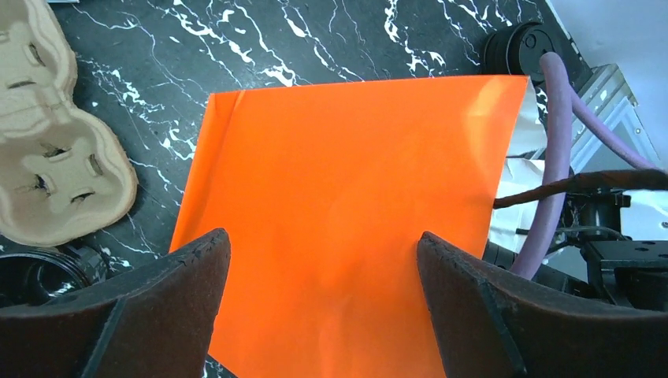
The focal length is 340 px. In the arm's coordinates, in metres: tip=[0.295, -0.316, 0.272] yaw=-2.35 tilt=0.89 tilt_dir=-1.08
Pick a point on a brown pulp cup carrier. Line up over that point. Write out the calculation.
Brown pulp cup carrier: at (68, 177)
Where the gripper would land: (287, 216)
Gap right in the image ≈ -0.167 m
Gap up in the image ≈ 0.022 m
Image right, in the arm's axes = (cos(yaw), sin(yaw)) = (cos(-2.35), sin(-2.35)) = (-0.703, -0.711)
Image up, in the arm's axes = (-sin(yaw), cos(yaw)) = (0.711, -0.703)
Move = gap right × image right + gap up × image up = -0.167 × (-0.703, -0.711) + 0.022 × (0.711, -0.703) = (0.133, 0.103) m
New position = tip + move = (0.295, -0.316) + (0.133, 0.103) = (0.428, -0.213) m
Distance to move = √(0.133² + 0.103²) = 0.168 m
Lined up to begin with (within 0.02 m)? 0.168 ≥ 0.02, so no
